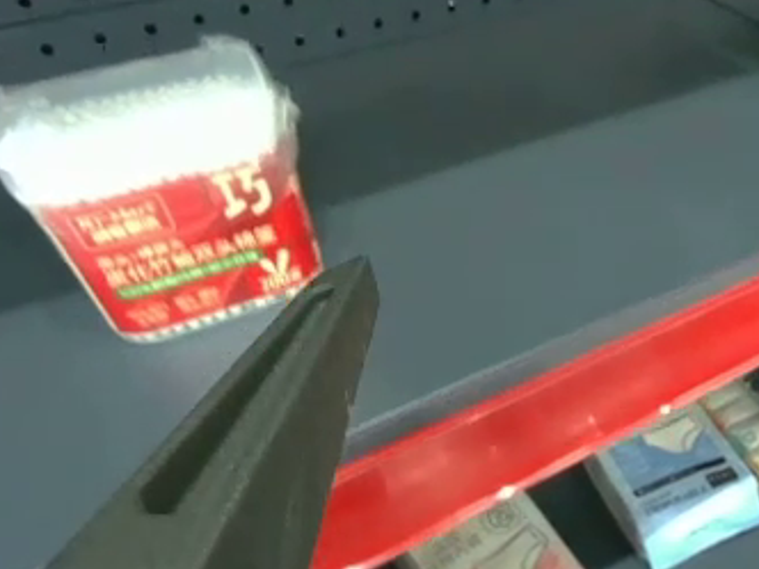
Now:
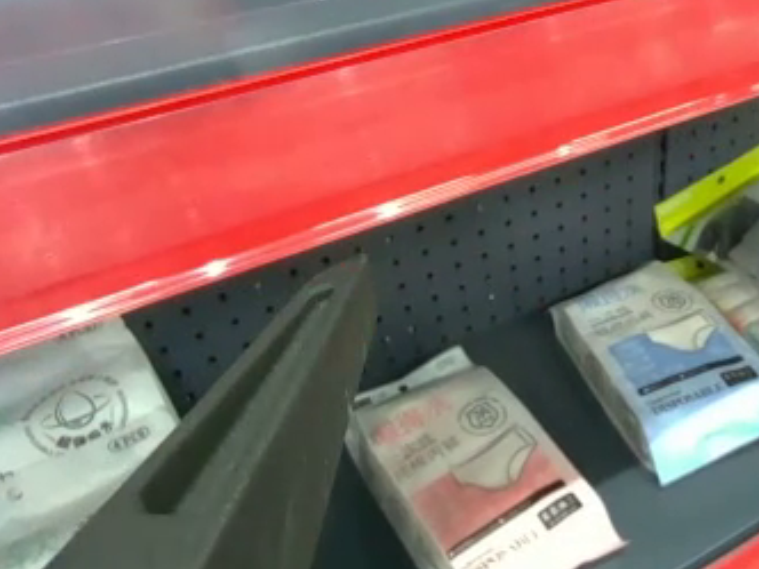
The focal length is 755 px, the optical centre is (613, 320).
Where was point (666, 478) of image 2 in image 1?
[658, 568]
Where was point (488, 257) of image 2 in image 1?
hidden
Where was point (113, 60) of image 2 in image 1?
hidden
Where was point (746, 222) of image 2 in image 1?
hidden
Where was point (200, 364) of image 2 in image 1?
hidden
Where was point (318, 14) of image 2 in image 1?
[421, 401]
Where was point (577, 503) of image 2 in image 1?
out of view
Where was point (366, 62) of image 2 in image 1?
[451, 424]
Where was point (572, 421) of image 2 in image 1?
[578, 513]
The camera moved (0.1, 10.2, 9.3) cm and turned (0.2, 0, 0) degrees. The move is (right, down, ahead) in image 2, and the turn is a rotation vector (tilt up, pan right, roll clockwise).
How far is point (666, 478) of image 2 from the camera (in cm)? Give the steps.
Same point in image 1: (658, 568)
Lens distortion: small
Corrected for the turn = (658, 568) rotated by (-0.2, 0, 0) degrees = (658, 571)
Shift in y = 571 − 478 = 93 px
Pixels from centre = 571 − 320 = 251 px
Depth = (focal length × move down − pixels from centre × move ahead) ÷ shift = (755 × 10.2 − 251 × 9.3) ÷ 93 = (7701 − 2334.3) ÷ 93 = 5366.7 ÷ 93 = 57.7 cm
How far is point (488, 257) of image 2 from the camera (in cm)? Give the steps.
Same point in image 1: hidden, so can't triangulate
Estimated depth ≈ 67.9 cm
